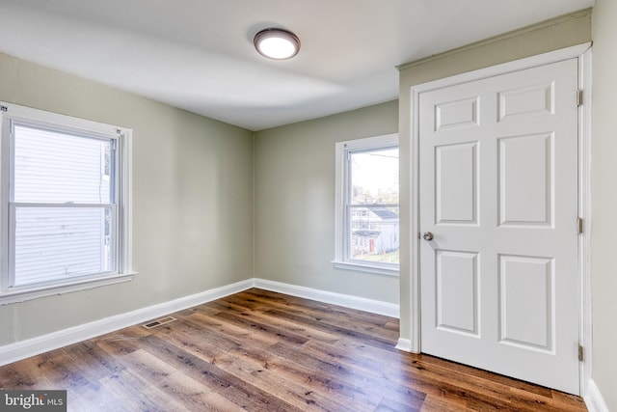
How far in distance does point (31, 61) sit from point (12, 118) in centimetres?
48

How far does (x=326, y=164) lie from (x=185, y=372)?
8.48 feet

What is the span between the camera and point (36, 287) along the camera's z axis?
2342mm

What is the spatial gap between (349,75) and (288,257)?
2.43m

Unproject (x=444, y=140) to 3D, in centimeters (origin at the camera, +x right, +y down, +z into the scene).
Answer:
(103, -49, 220)

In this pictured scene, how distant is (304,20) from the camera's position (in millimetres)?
1837

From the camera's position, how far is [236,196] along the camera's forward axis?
4.12 m

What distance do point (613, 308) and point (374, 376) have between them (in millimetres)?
1368

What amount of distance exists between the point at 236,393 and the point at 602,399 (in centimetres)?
203

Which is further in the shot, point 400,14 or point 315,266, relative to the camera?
point 315,266

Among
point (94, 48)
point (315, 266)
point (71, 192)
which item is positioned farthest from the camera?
point (315, 266)

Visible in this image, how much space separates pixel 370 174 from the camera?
3.42 meters

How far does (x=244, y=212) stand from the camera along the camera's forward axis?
425 centimetres

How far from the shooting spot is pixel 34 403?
175 centimetres

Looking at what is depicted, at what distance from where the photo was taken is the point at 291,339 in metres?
2.61

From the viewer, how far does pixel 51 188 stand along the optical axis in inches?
96.3

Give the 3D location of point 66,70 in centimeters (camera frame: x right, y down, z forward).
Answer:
(-205, -114, 247)

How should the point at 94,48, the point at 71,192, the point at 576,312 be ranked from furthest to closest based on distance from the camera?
the point at 71,192, the point at 94,48, the point at 576,312

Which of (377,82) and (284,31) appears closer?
(284,31)

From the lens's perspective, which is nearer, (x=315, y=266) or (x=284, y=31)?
(x=284, y=31)

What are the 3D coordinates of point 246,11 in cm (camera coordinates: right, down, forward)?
(-37, -116, 174)

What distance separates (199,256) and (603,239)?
11.8 ft

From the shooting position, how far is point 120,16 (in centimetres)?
179
